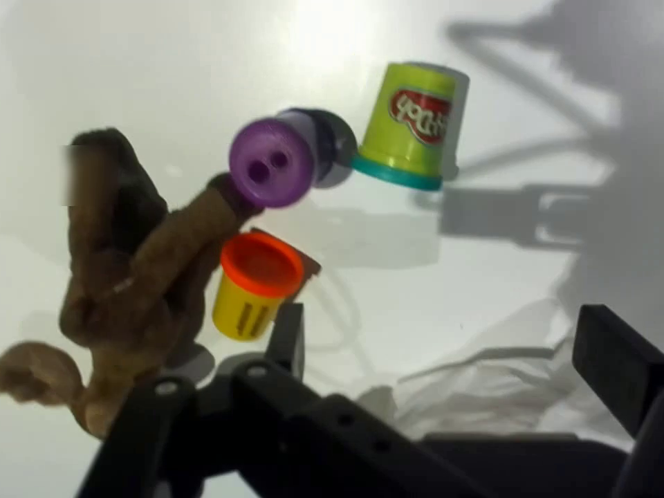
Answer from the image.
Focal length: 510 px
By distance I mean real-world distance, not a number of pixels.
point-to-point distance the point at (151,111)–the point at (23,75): 9.1 cm
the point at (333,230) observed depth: 33.2 cm
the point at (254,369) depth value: 11.5 cm
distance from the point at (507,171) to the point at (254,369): 22.4 cm
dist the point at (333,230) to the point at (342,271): 3.0 cm
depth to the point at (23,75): 34.0 cm
